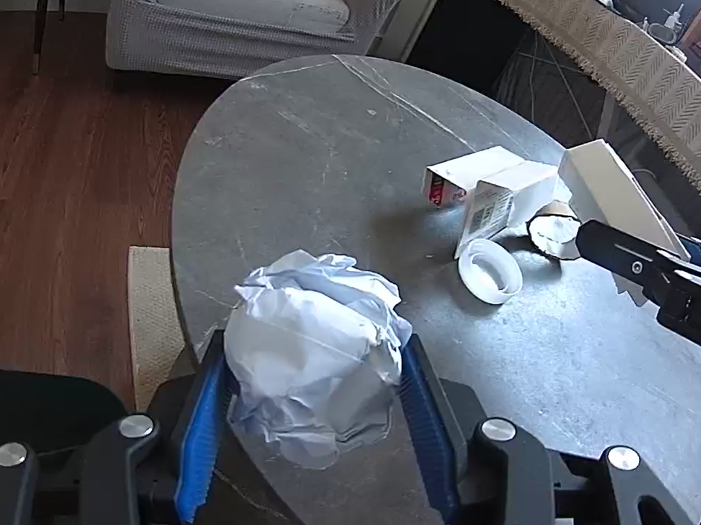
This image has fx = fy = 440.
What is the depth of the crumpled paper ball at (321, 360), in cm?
10.5
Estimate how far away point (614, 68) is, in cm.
83.2
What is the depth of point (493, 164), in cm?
25.8
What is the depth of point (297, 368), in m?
0.098
